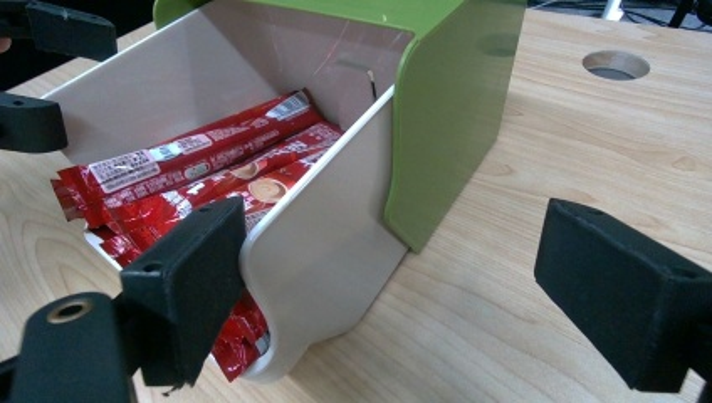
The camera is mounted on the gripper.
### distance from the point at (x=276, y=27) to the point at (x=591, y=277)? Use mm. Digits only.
207

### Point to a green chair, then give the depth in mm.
can't see any green chair

